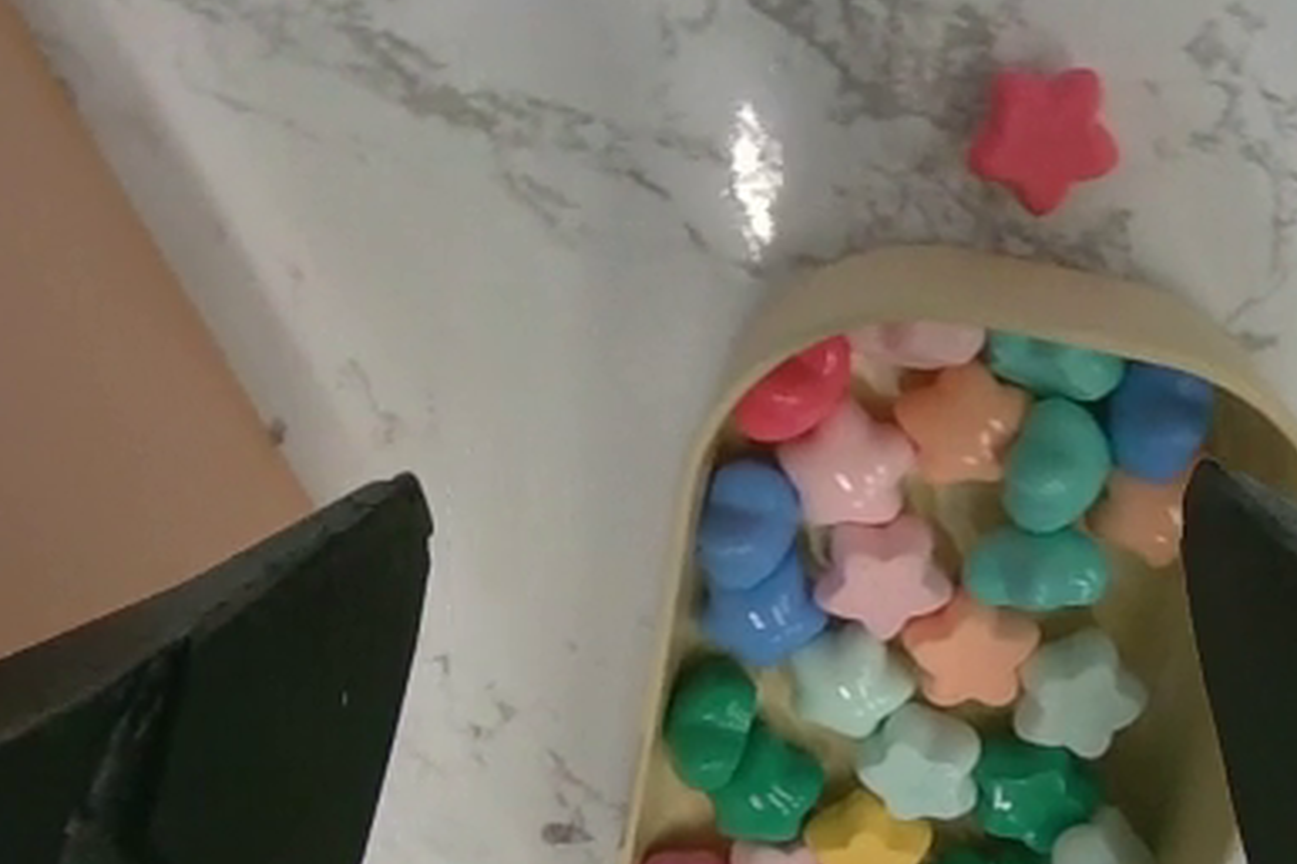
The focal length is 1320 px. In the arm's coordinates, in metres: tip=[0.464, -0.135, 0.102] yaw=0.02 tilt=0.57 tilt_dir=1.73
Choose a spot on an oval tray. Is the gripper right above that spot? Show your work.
Oval tray: at (882, 284)
Where the gripper would land: (841, 332)
Error right in the image ≈ 0.006 m
Error up in the image ≈ 0.011 m
Image right, in the arm's axes = (cos(yaw), sin(yaw)) = (cos(0.02), sin(0.02)) = (1.000, 0.020)
Image up, in the arm's axes = (-sin(yaw), cos(yaw)) = (-0.020, 1.000)
Move = error right × image right + error up × image up = 0.006 × (1.000, 0.020) + 0.011 × (-0.020, 1.000) = (0.006, 0.011) m
Goal = tip + move = (0.464, -0.135) + (0.006, 0.011) = (0.470, -0.124) m
Length of the move = √(0.006² + 0.011²) = 0.013 m
Lined up (within 0.02 m)? 0.013 < 0.02, so yes
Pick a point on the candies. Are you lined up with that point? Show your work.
Candies: at (915, 707)
Where the gripper would land: (841, 332)
Error right in the image ≈ 0.012 m
Error up in the image ≈ -0.077 m
Image right, in the arm's axes = (cos(yaw), sin(yaw)) = (cos(0.02), sin(0.02)) = (1.000, 0.020)
Image up, in the arm's axes = (-sin(yaw), cos(yaw)) = (-0.020, 1.000)
Move = error right × image right + error up × image up = 0.012 × (1.000, 0.020) + (-0.077) × (-0.020, 1.000) = (0.014, -0.077) m
Goal = tip + move = (0.464, -0.135) + (0.014, -0.077) = (0.478, -0.212) m
Length of the move = √(0.014² + (-0.077)²) = 0.078 m
Lined up (within 0.02 m)? 0.078 ≥ 0.02, so no
